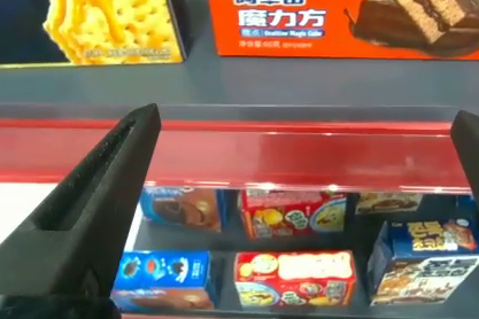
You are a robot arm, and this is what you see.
Along the viewing direction, how far away is the red box seen at [282, 279] in centimetres?
43.5

What is the true length of the red box seen at [282, 279], not its size in pixels in centimetres?
13.9

